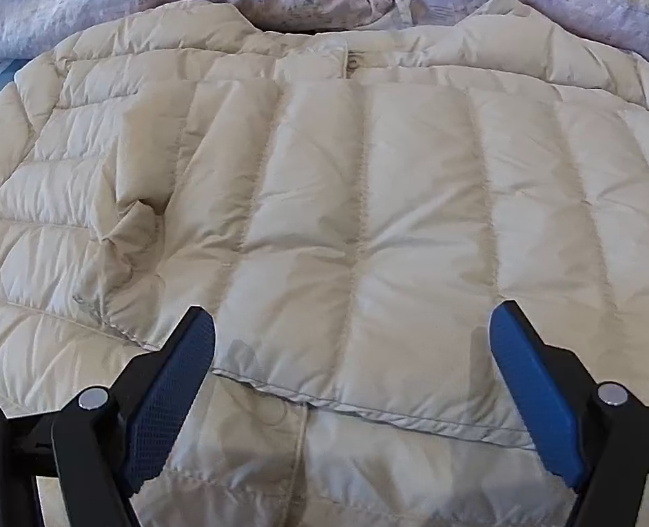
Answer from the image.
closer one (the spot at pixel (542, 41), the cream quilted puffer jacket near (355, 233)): The cream quilted puffer jacket near (355, 233).
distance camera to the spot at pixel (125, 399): 8.0 cm.
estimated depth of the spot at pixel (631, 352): 11.5 cm.
